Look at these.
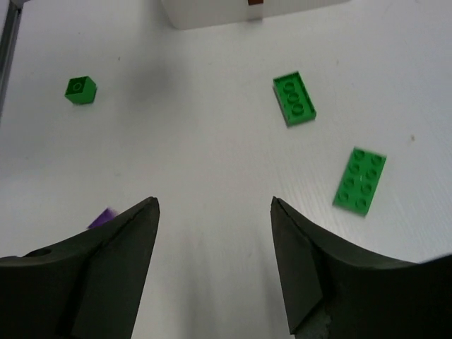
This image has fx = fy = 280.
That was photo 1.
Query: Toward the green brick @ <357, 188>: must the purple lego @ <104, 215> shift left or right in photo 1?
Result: right
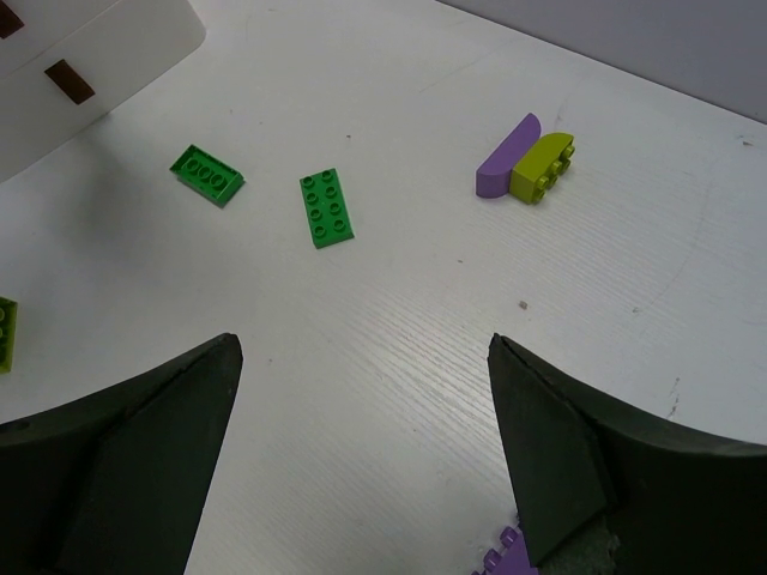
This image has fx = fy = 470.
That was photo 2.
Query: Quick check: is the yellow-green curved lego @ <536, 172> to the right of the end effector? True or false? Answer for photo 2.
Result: True
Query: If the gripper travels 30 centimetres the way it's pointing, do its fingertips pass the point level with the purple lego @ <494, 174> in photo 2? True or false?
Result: True
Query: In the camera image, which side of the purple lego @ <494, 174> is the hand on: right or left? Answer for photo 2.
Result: left
